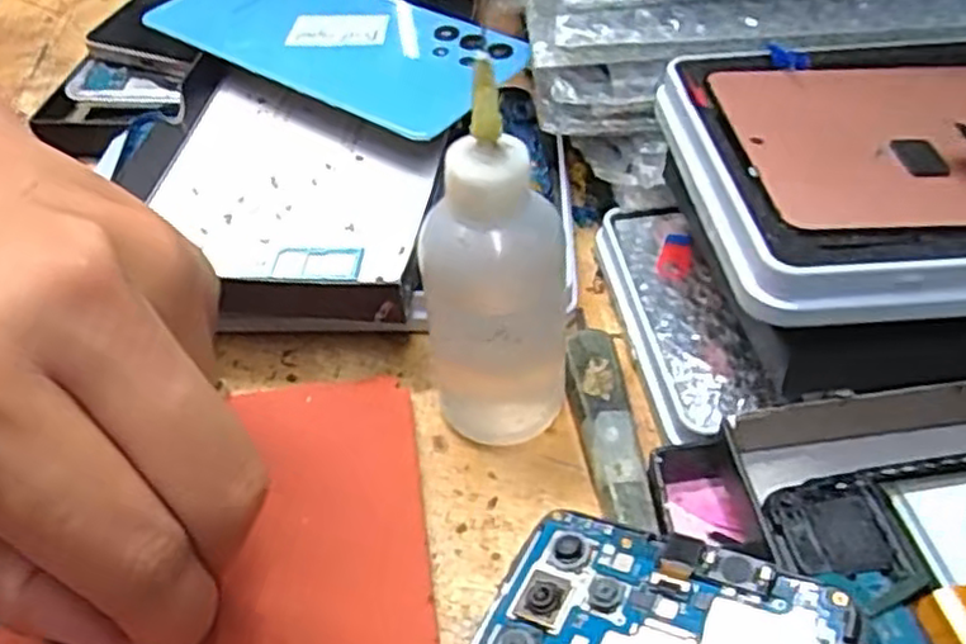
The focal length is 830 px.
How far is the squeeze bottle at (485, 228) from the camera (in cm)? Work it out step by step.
Endpoints: (477, 59), (523, 443)
True size ~ 9.5 cm
Size in pixels = sqrt((523 - 477)**2 + (443 - 59)**2) = 387 px
Distance = focal length * true size / size in pixels = 830 * 9.5 / 387 = 20.4 cm
